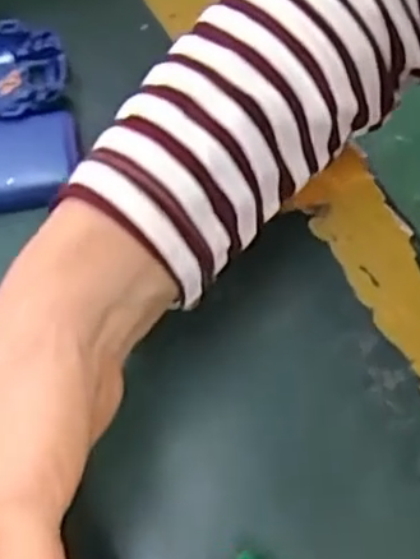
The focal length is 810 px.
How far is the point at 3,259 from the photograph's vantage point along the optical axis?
35.3cm

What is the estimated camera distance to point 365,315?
0.338 meters

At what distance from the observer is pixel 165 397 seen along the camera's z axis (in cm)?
33.5

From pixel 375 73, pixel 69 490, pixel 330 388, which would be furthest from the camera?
pixel 330 388

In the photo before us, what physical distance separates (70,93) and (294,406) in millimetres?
182

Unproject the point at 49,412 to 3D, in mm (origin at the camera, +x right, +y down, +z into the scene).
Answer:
(-42, 34, 221)

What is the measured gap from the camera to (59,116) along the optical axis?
36.3cm

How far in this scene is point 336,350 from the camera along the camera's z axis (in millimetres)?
337

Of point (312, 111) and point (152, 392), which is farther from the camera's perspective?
point (152, 392)

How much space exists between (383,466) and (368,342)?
0.048 meters

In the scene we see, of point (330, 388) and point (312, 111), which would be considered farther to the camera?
point (330, 388)

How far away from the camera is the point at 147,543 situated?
12.69 inches

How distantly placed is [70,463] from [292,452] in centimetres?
13.6

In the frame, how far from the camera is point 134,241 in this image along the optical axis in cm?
25.2

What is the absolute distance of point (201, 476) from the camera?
1.092 ft

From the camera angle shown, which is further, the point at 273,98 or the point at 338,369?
the point at 338,369

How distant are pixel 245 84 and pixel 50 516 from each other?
14.9 centimetres

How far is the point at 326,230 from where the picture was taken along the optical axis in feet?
1.159

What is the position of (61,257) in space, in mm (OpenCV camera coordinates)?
(-44, -7, 246)

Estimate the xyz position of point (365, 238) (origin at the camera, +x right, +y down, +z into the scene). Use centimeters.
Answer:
(6.8, -1.8, 35.1)

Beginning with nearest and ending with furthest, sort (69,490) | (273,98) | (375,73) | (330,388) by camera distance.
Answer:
(69,490)
(273,98)
(375,73)
(330,388)

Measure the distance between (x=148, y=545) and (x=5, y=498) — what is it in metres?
0.128

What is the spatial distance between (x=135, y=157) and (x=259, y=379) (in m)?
0.121
